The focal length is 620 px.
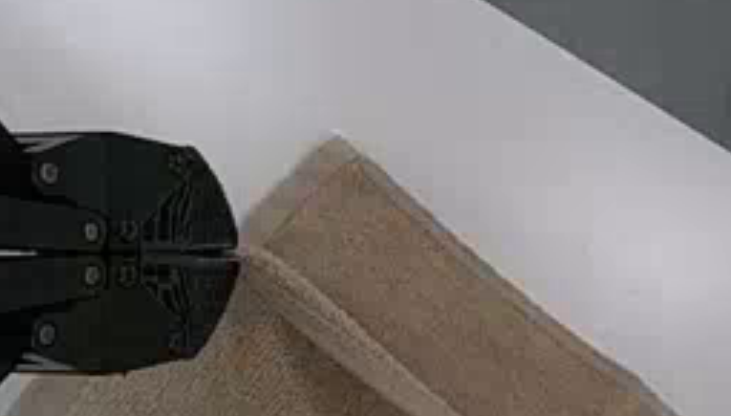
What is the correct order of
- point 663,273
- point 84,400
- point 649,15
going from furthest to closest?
point 649,15 > point 663,273 > point 84,400

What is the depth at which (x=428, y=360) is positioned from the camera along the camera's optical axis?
284 millimetres

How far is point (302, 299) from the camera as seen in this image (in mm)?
259

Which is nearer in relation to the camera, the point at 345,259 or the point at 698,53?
the point at 345,259

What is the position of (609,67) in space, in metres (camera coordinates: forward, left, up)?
(1.550, -0.624, 0.360)

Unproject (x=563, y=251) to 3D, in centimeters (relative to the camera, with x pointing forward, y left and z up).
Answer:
(32.8, -10.8, -2.3)

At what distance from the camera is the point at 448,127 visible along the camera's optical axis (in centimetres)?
33.8

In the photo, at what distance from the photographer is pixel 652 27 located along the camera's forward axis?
165.8 centimetres

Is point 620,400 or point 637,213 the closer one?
point 620,400

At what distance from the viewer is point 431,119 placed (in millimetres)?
337

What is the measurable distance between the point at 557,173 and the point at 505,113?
0.149 feet

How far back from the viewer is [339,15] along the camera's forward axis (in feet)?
1.133

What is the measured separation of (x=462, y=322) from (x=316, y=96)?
0.442ft

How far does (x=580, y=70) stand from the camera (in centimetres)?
38.1

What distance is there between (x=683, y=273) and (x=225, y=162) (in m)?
0.263

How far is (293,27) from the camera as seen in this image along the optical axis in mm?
334

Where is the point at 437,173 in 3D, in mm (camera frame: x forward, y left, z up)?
(325, -38, 18)

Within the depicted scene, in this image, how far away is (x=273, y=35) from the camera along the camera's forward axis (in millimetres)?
329

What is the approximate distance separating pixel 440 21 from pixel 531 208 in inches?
4.76

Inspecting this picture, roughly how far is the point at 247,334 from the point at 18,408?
83 millimetres

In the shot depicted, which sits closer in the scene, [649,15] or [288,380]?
[288,380]

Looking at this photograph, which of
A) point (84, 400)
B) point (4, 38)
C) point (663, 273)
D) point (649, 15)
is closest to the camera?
point (84, 400)

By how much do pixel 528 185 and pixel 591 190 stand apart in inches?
1.66
